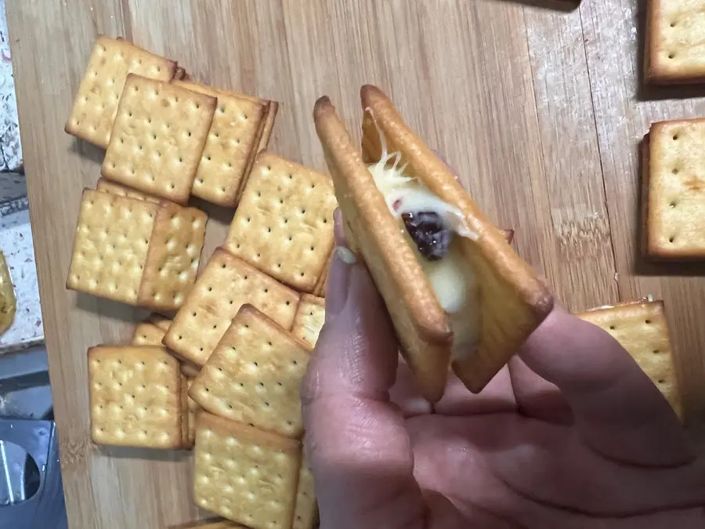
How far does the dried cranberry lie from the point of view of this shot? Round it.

17 cm

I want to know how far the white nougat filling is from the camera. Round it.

17 cm

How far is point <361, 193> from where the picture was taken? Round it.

15 cm

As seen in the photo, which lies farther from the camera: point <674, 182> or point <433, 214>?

Point <674, 182>

